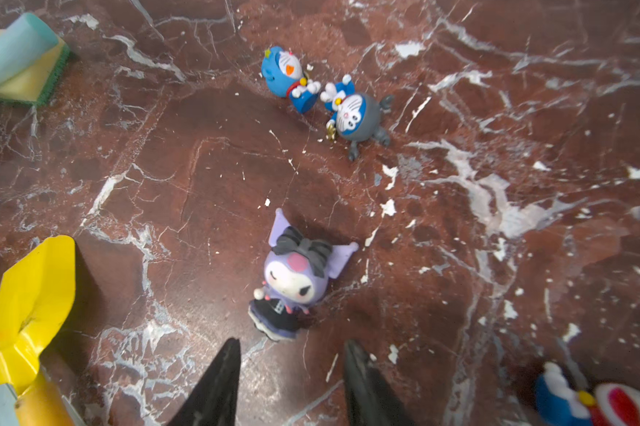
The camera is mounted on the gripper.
In this wrist-cam shot, should you move up or down to point straight at the blue-headed figurine at (289, 84)?
Answer: up
Where along the depth axis is the purple-headed figurine at (301, 264), counting from the camera (millimetres)?
Answer: 131
Q: in the gripper's own frame, how should the end effector translate to align with the purple-headed figurine at (301, 264) (millimetres)? Positive means right and down.
Answer: 8, -4
how much left or right till im lined up with the blue-headed figurine at (289, 84)
Give it in millimetres. Use signs: + is right.
Answer: 3
